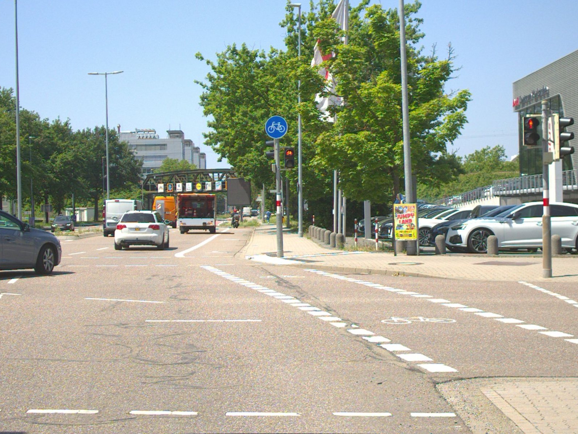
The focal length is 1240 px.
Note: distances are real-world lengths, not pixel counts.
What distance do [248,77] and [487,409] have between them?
57679mm

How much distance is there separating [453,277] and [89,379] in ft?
47.9

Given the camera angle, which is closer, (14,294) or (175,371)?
(175,371)

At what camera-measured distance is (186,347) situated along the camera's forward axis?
12383 millimetres

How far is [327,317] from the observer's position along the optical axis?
15428 millimetres

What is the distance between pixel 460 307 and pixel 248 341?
4650 millimetres

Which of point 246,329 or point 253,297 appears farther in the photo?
point 253,297

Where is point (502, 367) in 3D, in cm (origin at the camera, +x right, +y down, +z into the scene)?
(189, 132, 1099)

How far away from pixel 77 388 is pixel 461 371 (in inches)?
130

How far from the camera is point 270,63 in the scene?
216ft

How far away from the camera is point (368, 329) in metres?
14.0

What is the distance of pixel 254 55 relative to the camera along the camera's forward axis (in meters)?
65.6

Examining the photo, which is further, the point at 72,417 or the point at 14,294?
the point at 14,294

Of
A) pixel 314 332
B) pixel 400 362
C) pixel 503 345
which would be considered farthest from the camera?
pixel 314 332

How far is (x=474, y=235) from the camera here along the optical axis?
32.5 metres

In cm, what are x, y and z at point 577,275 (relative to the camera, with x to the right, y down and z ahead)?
(549, 111, 2360)

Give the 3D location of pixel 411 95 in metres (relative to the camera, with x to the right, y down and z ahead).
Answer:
(3.21, -3.15, 32.43)

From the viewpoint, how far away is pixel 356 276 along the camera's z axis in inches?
966

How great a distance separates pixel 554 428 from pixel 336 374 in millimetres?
2769

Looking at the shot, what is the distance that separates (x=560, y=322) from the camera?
1473 centimetres

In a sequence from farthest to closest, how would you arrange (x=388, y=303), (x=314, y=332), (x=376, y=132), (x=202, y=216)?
(x=202, y=216) → (x=376, y=132) → (x=388, y=303) → (x=314, y=332)

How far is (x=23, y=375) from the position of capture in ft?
34.3

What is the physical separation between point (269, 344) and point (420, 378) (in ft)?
9.02
